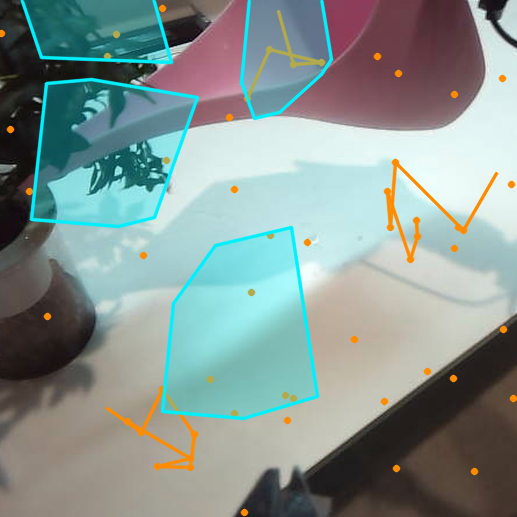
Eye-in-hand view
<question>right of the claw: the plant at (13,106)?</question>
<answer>No</answer>
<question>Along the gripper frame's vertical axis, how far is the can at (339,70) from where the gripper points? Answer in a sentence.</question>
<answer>In the gripper frame, the vertical correction needed to align with the can at (339,70) is 3cm up.</answer>
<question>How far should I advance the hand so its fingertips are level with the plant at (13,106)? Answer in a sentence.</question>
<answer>The fingertips would draw even with the plant at (13,106) after a forward move of 16cm.</answer>
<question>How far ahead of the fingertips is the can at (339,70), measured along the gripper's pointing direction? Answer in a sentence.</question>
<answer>Only counting the approach direction, the can at (339,70) is forward of the fingertip plane by 28cm.</answer>
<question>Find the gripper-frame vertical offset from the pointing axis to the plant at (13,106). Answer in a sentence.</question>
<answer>In the gripper frame, the vertical correction needed to align with the plant at (13,106) is 4cm up.</answer>
